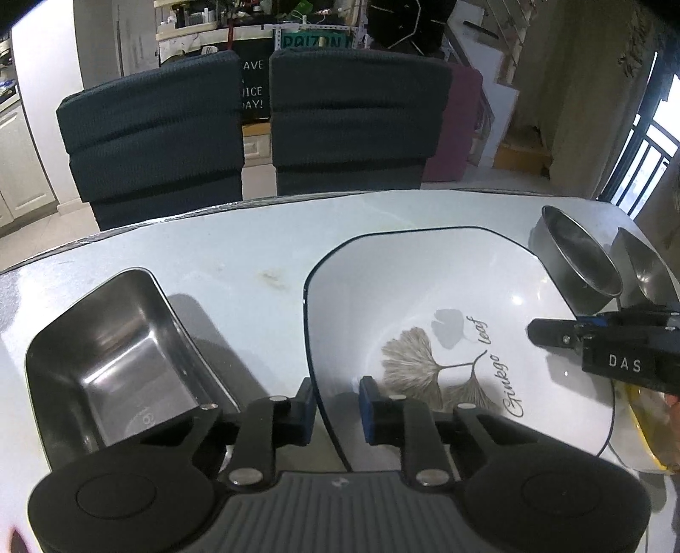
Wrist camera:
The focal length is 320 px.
Q1. For this image, determine the depth of the white plate at <425, 298>.
A1. Depth: 0.206 m.

Q2. For this image, determine the depth of the surface at <128, 210>.
A2. Depth: 0.567 m.

Q3. For this image, determine the depth of the surface at <162, 237>.
A3. Depth: 0.248 m.

Q4. For this image, determine the depth of the surface at <560, 306>.
A4. Depth: 0.191 m.

Q5. For this image, determine the depth of the surface at <301, 121>.
A5. Depth: 0.531 m.

Q6. For this image, determine the depth of the surface at <201, 390>.
A6. Depth: 0.171 m.

